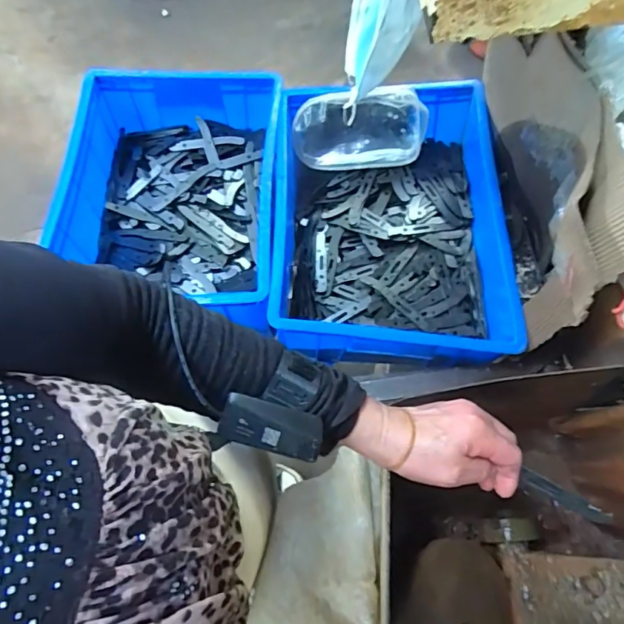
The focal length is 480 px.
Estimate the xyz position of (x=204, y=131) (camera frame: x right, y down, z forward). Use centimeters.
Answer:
(-18.0, -30.2, 79.5)

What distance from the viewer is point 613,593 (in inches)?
16.30

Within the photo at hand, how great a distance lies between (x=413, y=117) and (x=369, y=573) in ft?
1.947

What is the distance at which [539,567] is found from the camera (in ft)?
1.586

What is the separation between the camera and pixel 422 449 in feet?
1.201

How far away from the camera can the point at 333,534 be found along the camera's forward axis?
556 mm

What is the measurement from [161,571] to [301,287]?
483 millimetres

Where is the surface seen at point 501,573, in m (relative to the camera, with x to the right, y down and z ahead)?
(0.210, 0.291, 0.528)

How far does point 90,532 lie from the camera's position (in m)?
0.203

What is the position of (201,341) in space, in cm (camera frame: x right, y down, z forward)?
(-7.9, 2.1, 34.1)

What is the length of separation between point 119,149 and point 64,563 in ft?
2.449

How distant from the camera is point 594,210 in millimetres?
422

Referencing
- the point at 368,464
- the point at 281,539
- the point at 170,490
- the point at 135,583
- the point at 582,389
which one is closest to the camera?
the point at 135,583

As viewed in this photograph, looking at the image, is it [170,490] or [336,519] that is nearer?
[170,490]

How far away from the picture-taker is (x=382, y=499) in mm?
521

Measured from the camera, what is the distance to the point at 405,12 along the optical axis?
1.381 ft

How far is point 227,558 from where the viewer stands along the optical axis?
0.285 meters

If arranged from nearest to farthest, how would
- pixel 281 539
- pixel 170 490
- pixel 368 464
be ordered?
pixel 170 490, pixel 368 464, pixel 281 539

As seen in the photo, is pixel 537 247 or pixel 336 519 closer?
pixel 336 519

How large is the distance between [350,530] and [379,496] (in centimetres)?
5.0

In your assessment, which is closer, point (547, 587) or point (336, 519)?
point (547, 587)

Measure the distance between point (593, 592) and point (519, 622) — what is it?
10.3cm

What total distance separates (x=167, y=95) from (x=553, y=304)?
25.65 inches
